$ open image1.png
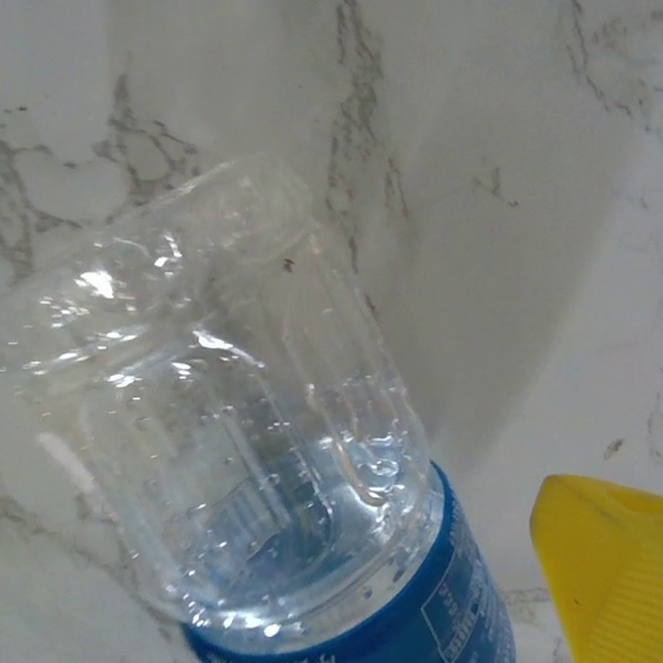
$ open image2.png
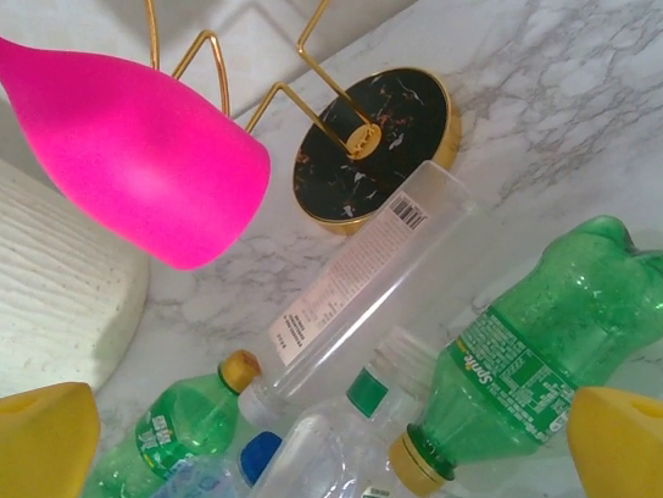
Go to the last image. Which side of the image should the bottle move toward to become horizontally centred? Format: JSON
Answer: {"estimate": "left"}
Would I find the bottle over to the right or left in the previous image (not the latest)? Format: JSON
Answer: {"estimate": "left"}
